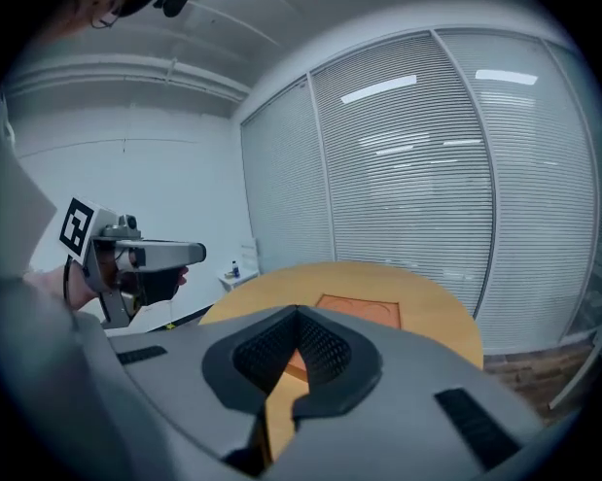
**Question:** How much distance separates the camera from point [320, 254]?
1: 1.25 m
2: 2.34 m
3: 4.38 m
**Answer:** 1

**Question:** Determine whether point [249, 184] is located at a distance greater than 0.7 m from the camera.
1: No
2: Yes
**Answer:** 2

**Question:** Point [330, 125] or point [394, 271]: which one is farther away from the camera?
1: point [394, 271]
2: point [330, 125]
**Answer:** 2

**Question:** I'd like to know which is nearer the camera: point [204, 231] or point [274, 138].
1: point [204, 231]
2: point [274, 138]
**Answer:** 2

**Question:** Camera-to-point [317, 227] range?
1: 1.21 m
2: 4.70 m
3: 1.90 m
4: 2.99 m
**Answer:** 1

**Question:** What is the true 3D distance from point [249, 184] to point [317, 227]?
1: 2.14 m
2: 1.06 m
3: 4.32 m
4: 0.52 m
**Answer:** 2

